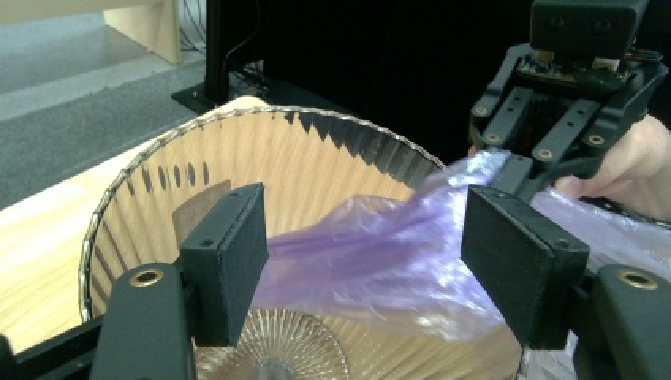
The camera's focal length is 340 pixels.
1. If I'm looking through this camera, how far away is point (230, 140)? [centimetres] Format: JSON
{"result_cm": 22.3}
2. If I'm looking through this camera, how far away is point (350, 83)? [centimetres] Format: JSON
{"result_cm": 137.4}
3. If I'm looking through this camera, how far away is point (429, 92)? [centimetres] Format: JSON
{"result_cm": 119.8}
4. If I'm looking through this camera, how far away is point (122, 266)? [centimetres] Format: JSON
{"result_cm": 15.9}
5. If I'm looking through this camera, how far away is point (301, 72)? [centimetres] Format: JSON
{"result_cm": 149.3}
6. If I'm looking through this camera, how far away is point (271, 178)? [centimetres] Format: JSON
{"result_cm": 25.4}
